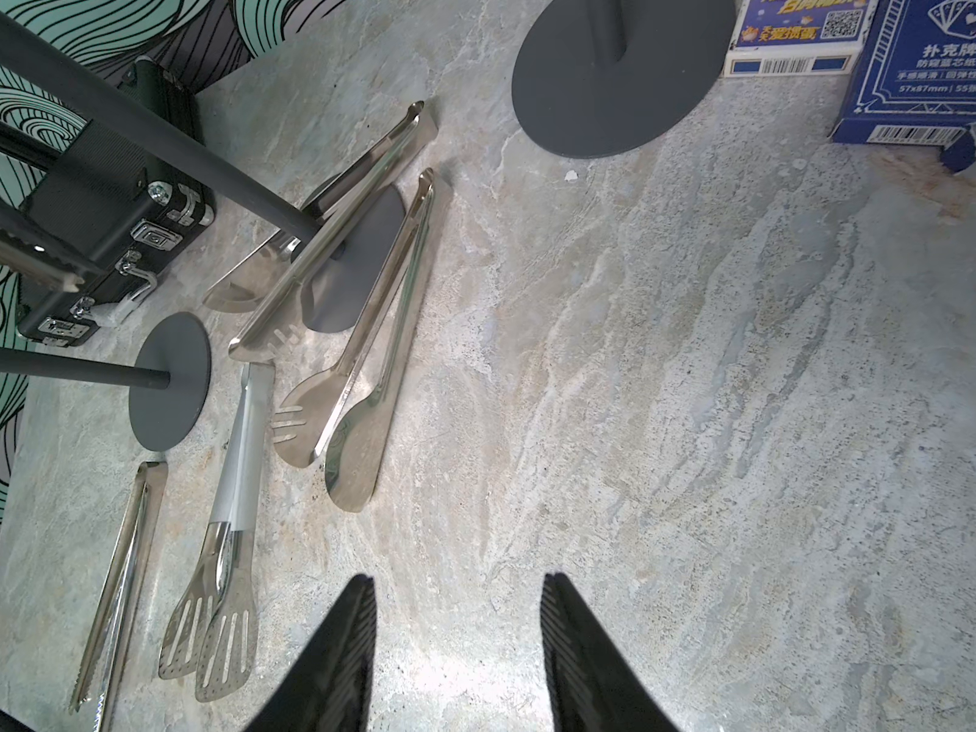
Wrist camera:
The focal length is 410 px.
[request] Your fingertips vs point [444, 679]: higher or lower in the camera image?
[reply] Higher
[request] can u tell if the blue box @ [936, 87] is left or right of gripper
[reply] right
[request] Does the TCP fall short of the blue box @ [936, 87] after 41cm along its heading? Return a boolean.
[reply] False
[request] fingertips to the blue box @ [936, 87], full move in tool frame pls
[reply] 22.9cm right, 11.0cm up and 16.7cm forward
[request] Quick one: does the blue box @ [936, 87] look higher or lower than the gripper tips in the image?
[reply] Higher
